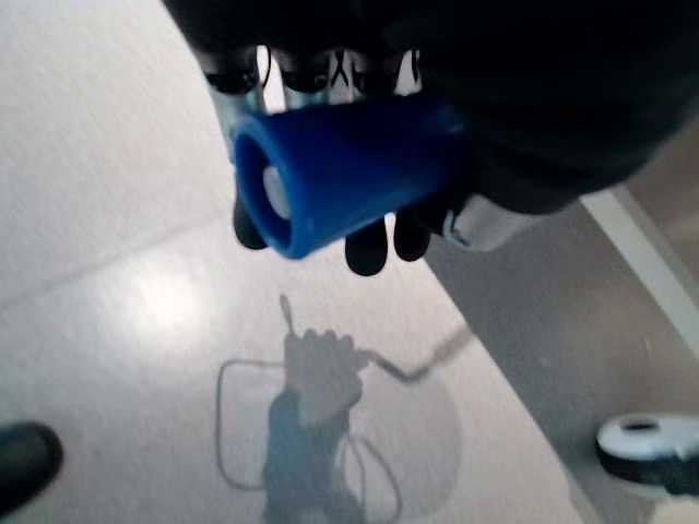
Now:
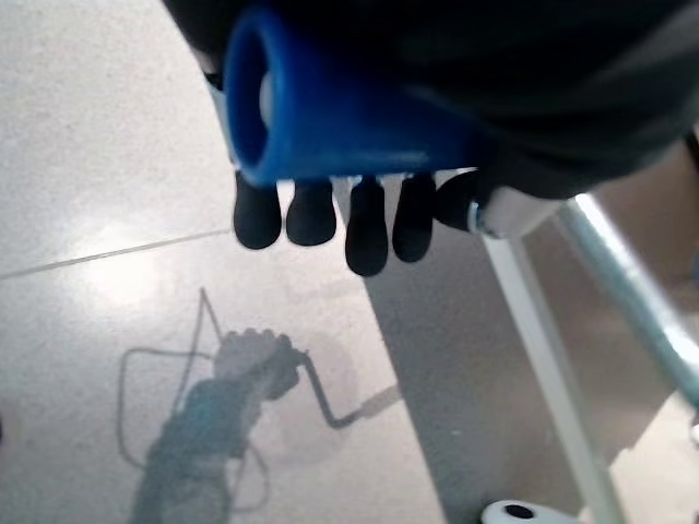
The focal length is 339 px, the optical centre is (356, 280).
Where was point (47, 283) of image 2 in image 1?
[77, 290]
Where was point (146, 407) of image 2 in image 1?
[208, 395]
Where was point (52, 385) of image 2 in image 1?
[107, 392]
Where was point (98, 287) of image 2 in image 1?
[129, 284]
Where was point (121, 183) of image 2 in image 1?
[126, 179]
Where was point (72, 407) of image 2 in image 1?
[132, 410]
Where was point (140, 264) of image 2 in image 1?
[165, 253]
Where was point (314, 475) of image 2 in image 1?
[402, 434]
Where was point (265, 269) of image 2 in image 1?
hidden
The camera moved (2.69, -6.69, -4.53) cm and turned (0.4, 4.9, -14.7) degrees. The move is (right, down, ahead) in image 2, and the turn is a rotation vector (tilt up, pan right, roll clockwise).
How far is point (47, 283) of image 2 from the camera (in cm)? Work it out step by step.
Match in image 1: (77, 290)
Lens distortion: small
With the camera's turn undone = (77, 290) rotated by (-0.4, -4.9, 14.7) degrees = (32, 213)
Parallax in y = 213 - 283 = -70 px
Pixels from centre = 213 - 280 = -67 px
Depth = (focal length × move down - pixels from centre × move ahead) / parallax = (339 × (-6.69) - (-67) × (-4.53)) / (-70) = (-2267.91 - 303.51) / (-70) = -2571.42 / (-70) = 36.7 cm
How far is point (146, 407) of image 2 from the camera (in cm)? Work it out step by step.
Match in image 1: (208, 395)
Lens distortion: small
With the camera's turn undone = (208, 395) rotated by (-0.4, -4.9, 14.7) degrees = (146, 356)
Parallax in y = 356 - 407 = -51 px
Pixels from centre = 356 - 280 = 76 px
Depth = (focal length × move down - pixels from centre × move ahead) / parallax = (339 × (-6.69) - 76 × (-4.53)) / (-51) = (-2267.91 - (-344.28)) / (-51) = -1923.63 / (-51) = 37.7 cm
